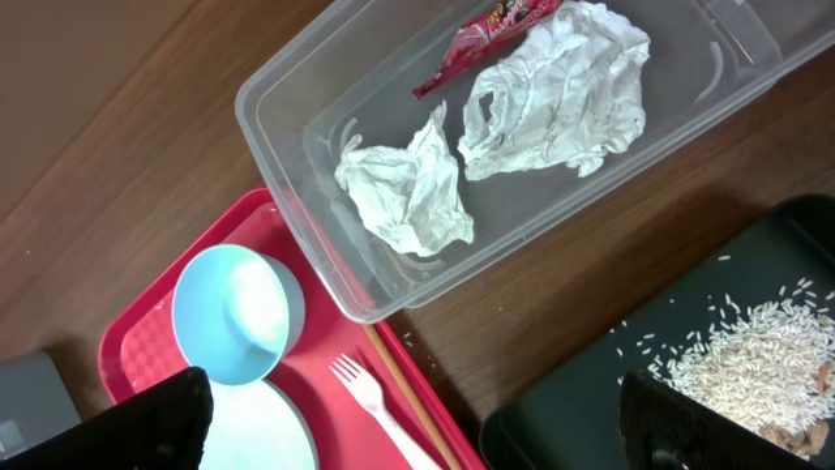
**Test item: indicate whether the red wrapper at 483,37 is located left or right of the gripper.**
I'm going with right.

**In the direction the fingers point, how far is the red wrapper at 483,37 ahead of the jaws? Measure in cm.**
27.9 centimeters or so.

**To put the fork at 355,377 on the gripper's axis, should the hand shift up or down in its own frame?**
To aim directly at the fork at 355,377, the end effector must shift, in its own frame, down.

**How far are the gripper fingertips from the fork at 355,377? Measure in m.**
Close to 0.284 meters.

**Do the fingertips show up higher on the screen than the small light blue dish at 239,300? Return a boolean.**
False.

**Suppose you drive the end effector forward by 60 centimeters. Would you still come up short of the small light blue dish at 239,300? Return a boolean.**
false

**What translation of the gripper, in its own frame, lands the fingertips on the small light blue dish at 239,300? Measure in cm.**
Go 16.6 centimeters left, 15.2 centimeters down and 26.4 centimeters forward.

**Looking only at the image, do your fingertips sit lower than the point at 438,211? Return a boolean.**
True.

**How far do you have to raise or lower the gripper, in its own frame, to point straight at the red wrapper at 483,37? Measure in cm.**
The gripper's vertical error to the red wrapper at 483,37, expressed in its own frame, is 7.4 centimeters up.

